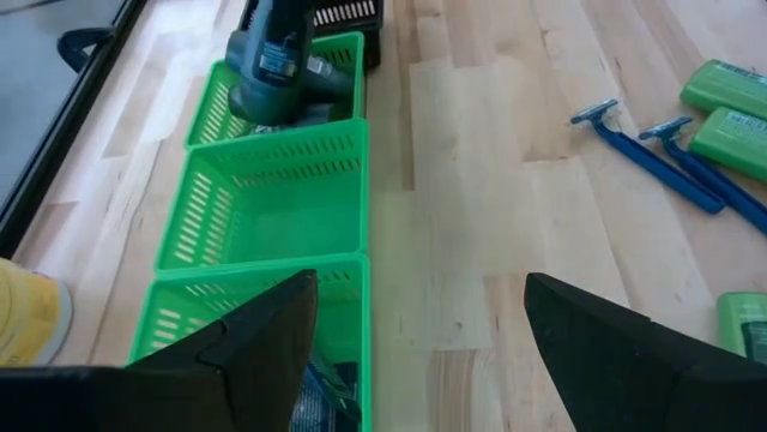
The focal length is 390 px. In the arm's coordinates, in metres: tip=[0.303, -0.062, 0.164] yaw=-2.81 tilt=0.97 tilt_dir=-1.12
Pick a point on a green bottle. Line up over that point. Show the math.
Green bottle: pixel (723, 85)
Going straight down, the gripper lands at: (448, 397)
Offset right in the picture ≈ 0.219 m
Offset up in the picture ≈ 0.192 m
Picture right, in the arm's axes = (cos(yaw), sin(yaw)) = (cos(-2.81), sin(-2.81)) = (-0.946, -0.326)
Picture up, in the arm's axes = (-sin(yaw), cos(yaw)) = (0.326, -0.946)
Move = offset right × picture right + offset up × picture up = 0.219 × (-0.946, -0.326) + 0.192 × (0.326, -0.946) = (-0.145, -0.253) m
New position = tip + move = (0.303, -0.062) + (-0.145, -0.253) = (0.158, -0.315) m
Length of the move = √((-0.145)² + (-0.253)²) = 0.292 m
Already lined up (within 0.02 m)? 0.292 ≥ 0.02, so no
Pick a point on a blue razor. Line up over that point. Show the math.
Blue razor: pixel (699, 196)
Going straight down, the gripper lands at: (448, 397)
Offset right in the picture ≈ 0.180 m
Offset up in the picture ≈ 0.115 m
Picture right, in the arm's axes = (cos(yaw), sin(yaw)) = (cos(-2.81), sin(-2.81)) = (-0.946, -0.326)
Picture up, in the arm's axes = (-sin(yaw), cos(yaw)) = (0.326, -0.946)
Move = offset right × picture right + offset up × picture up = 0.180 × (-0.946, -0.326) + 0.115 × (0.326, -0.946) = (-0.133, -0.167) m
New position = tip + move = (0.303, -0.062) + (-0.133, -0.167) = (0.170, -0.229) m
Length of the move = √((-0.133)² + (-0.167)²) = 0.213 m
Already lined up (within 0.02 m)? 0.213 ≥ 0.02, so no
